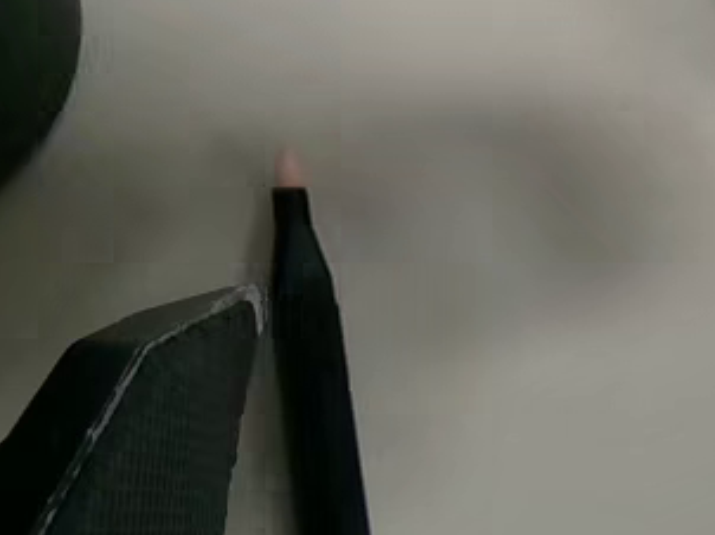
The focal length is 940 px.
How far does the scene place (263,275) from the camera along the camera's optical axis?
0.14m

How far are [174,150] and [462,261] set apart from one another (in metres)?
0.04

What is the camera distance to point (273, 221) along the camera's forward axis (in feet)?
0.46

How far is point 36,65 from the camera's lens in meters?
0.13

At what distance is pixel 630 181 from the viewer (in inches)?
5.66

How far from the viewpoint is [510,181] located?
14.3 cm

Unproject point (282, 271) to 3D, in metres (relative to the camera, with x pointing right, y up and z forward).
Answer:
(-0.010, 0.000, 0.135)

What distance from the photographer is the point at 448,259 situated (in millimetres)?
140

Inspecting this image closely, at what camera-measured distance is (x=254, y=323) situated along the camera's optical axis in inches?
4.13

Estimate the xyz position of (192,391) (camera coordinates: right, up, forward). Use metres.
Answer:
(-0.014, -0.011, 0.088)

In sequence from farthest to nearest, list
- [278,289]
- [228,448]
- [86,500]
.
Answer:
[278,289]
[228,448]
[86,500]

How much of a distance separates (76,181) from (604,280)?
79 millimetres

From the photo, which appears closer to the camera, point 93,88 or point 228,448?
point 228,448

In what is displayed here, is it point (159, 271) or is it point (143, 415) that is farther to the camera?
point (159, 271)

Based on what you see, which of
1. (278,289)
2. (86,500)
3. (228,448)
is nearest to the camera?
(86,500)

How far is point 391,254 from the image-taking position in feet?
0.46

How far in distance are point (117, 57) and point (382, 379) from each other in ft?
0.20

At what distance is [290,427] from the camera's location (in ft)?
0.44

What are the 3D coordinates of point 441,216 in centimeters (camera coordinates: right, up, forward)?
(1.3, 0.8, 14.1)

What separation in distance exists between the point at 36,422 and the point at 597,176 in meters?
0.10

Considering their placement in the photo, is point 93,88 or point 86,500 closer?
point 86,500

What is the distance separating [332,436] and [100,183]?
0.164 ft

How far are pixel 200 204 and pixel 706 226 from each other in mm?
77
